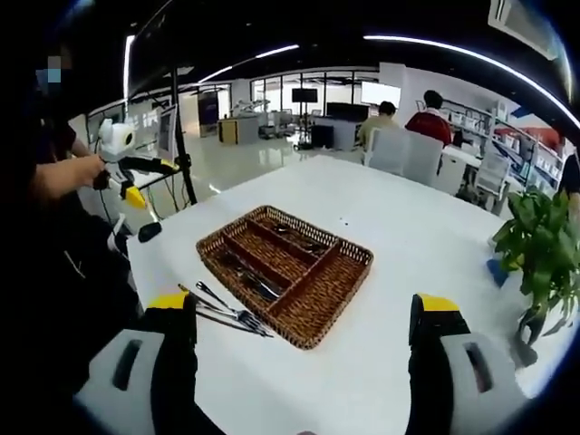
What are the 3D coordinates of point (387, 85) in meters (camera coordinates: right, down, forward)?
(1.323, -1.920, 2.233)

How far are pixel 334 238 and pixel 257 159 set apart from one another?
3.74 metres

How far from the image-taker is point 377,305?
0.35 m

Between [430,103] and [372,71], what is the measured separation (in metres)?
3.83

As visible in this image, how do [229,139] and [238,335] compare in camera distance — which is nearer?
[238,335]

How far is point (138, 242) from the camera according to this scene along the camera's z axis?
1.539 feet

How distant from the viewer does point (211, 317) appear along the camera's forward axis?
305mm

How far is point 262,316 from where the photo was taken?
303mm

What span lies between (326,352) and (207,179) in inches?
129.89

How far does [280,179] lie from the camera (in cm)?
86.1

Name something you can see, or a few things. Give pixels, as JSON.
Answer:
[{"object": "green potted plant", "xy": [540, 245]}]

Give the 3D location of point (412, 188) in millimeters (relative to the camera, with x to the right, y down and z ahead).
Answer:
(556, -112, 829)

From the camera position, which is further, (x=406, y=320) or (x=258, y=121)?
(x=258, y=121)

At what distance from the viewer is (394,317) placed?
318mm

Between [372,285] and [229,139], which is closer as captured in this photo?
[372,285]

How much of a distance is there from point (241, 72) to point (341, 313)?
24.870 feet

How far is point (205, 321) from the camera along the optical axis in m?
0.30

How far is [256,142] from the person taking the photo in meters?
5.13
